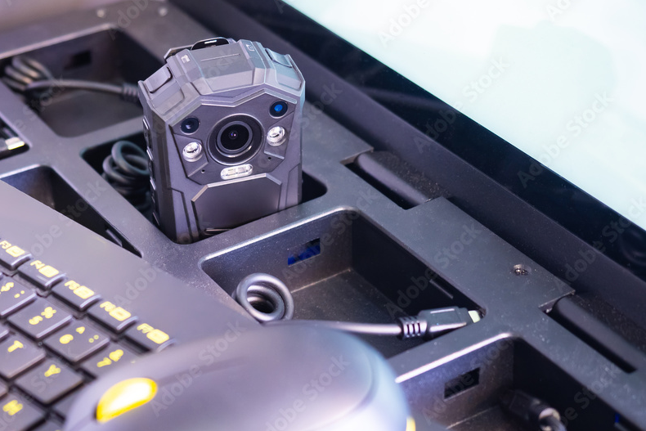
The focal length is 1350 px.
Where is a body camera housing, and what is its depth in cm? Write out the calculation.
Location: (222, 136)
Edge pixels: (202, 237), (241, 41)
Size in pixels = sqrt((241 - 202)**2 + (237 - 41)**2) = 200 px
Real size ~ 7.2 cm
Depth = focal length * real size / size in pixels = 1350 * 7.2 / 200 = 48.6 cm
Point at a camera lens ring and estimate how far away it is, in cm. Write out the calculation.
Location: (235, 139)
Edge pixels: (211, 154), (259, 124)
Size in pixels = sqrt((259 - 211)**2 + (154 - 124)**2) = 57 px
Real size ~ 2.1 cm
Depth = focal length * real size / size in pixels = 1350 * 2.1 / 57 = 49.7 cm
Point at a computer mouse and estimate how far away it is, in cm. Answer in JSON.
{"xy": [235, 425], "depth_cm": 37.8}
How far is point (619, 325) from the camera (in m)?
0.46
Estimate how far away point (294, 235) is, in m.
0.51
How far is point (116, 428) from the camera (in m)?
0.38
